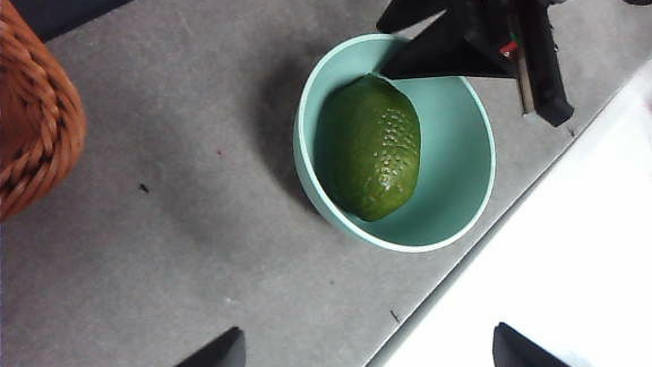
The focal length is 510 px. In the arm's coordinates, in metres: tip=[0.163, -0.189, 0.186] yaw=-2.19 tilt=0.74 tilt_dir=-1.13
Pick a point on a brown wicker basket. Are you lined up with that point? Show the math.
Brown wicker basket: pixel (41, 110)
Spot straight below the gripper: (243, 352)
Offset right in the image: about -0.094 m
Offset up in the image: about 0.088 m
Image right, in the arm's axes = (cos(yaw), sin(yaw)) = (cos(-2.19), sin(-2.19)) = (-0.580, -0.814)
Image up, in the arm's axes = (-sin(yaw), cos(yaw)) = (0.814, -0.580)
Move = offset right * image right + offset up * image up = -0.094 * (-0.580, -0.814) + 0.088 * (0.814, -0.580) = (0.126, 0.025) m
Target = tip + move = (0.163, -0.189) + (0.126, 0.025) = (0.289, -0.164) m
Length of the move = sqrt(0.126^2 + 0.025^2) = 0.128 m
Lined up (within 0.02 m)? 0.128 >= 0.02, so no
